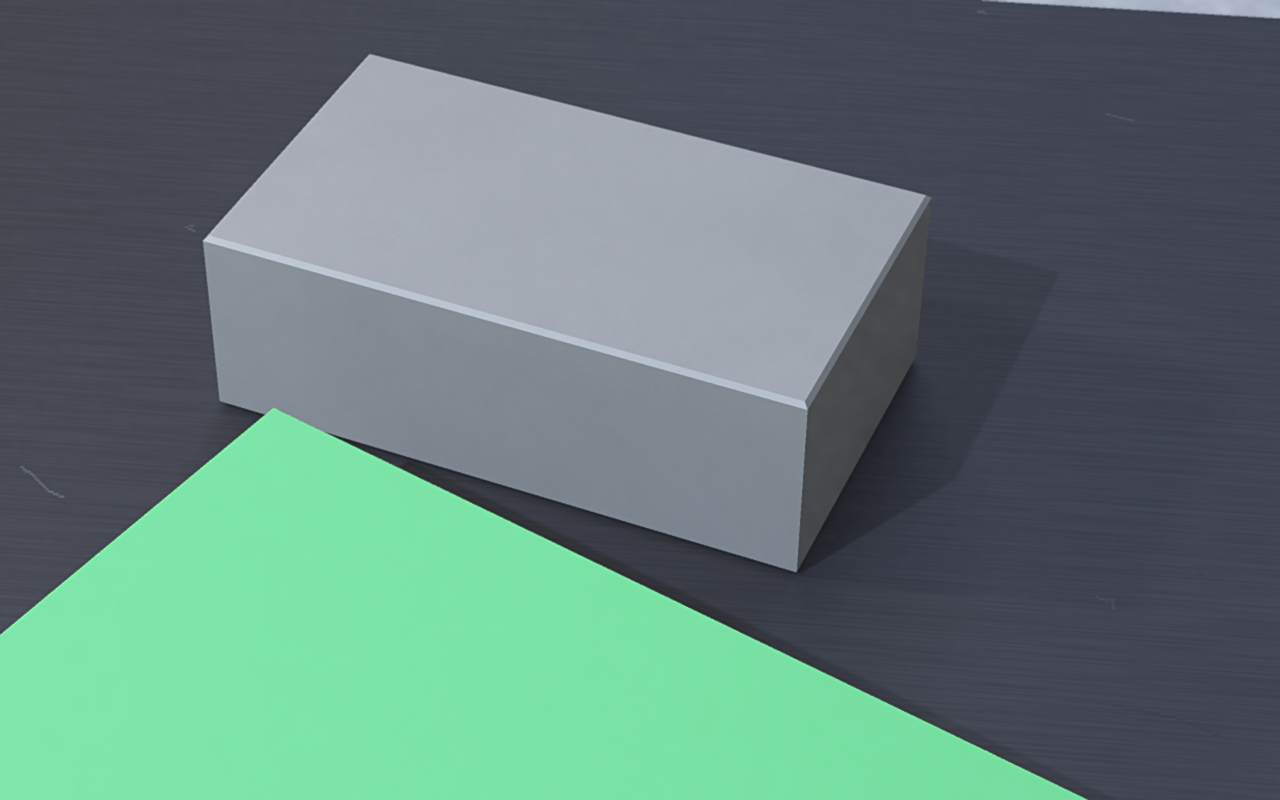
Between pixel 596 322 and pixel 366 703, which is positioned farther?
pixel 596 322

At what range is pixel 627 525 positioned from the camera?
474 mm

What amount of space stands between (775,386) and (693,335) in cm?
1.7

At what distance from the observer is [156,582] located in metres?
0.422

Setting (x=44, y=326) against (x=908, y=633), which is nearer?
(x=908, y=633)

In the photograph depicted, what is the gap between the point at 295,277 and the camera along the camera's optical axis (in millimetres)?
469

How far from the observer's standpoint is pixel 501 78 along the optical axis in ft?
1.877

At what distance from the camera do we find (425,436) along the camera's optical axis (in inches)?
18.90

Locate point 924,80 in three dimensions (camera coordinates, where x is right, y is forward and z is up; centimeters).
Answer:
(5.6, 57.4, 6.3)

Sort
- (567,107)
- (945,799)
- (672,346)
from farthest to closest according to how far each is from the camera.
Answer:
(567,107) → (672,346) → (945,799)

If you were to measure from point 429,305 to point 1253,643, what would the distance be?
0.460 feet

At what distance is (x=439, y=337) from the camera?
1.525ft

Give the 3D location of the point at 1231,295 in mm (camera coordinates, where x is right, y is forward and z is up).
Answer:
(106, 523, 19)

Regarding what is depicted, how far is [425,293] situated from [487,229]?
1.9 centimetres

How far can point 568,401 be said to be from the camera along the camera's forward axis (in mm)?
462

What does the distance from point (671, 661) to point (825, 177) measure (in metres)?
0.109

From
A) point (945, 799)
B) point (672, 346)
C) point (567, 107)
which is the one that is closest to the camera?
point (945, 799)

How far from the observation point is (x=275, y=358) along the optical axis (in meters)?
0.483

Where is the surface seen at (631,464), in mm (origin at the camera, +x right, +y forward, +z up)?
(-1, 465, -10)

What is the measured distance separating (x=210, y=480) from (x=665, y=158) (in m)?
0.101

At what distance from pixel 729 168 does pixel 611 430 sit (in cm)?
5.5

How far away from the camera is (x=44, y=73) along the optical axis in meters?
0.571
